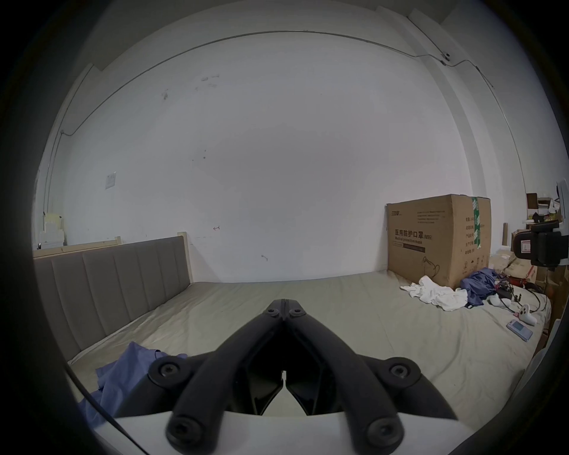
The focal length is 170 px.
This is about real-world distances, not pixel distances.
The spot at (226,192) and the spot at (263,191) are 26 centimeters apart.
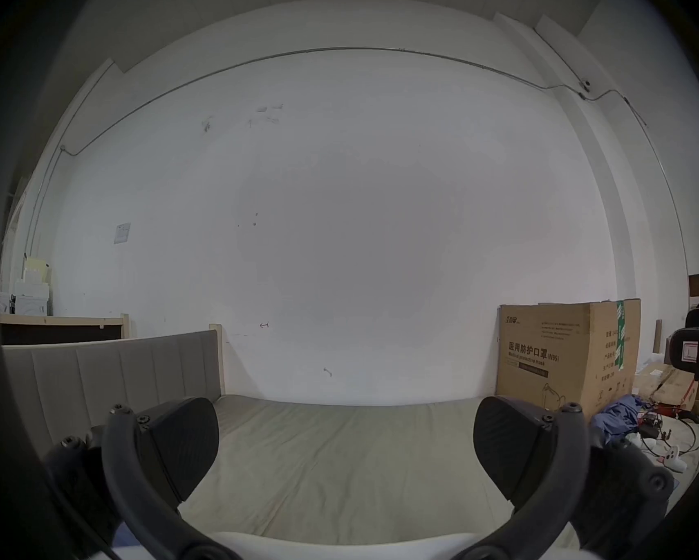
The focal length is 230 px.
The spot at (514,229) and the spot at (545,298) are 46 centimeters apart.
